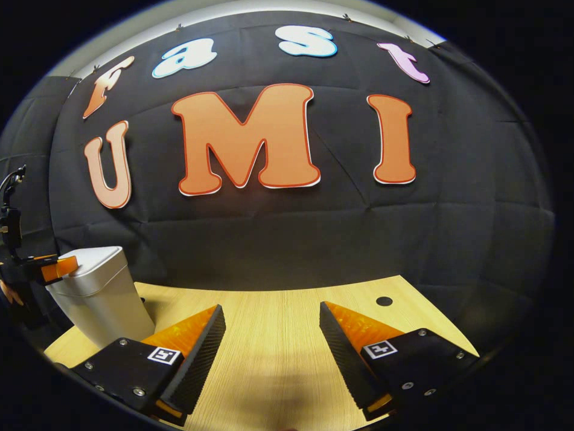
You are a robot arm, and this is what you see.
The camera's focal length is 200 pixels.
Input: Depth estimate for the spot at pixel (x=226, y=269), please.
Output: 569 mm
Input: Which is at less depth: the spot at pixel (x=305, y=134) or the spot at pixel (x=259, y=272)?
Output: the spot at pixel (x=305, y=134)
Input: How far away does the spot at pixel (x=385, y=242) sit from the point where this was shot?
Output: 560 mm
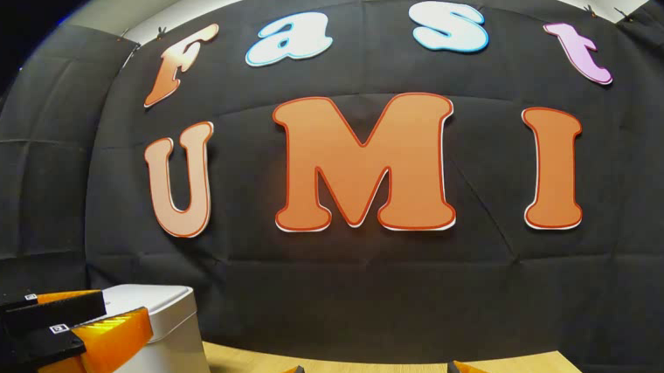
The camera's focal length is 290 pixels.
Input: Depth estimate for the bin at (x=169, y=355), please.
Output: 316 mm
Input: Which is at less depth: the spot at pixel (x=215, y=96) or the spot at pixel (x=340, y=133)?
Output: the spot at pixel (x=340, y=133)
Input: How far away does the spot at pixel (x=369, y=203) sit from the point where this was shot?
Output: 566 mm
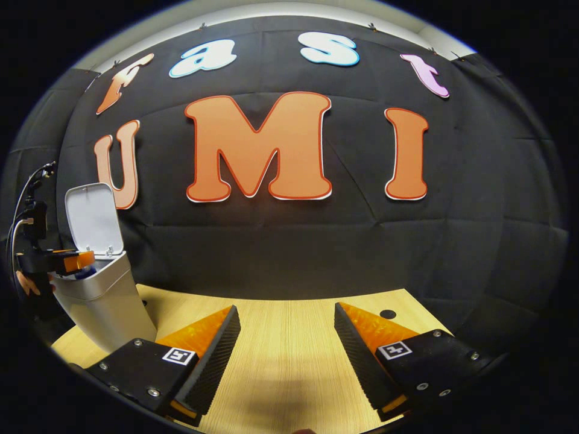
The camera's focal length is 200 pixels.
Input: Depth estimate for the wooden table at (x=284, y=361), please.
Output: 326 mm
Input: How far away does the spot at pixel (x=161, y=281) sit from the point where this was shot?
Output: 562 mm
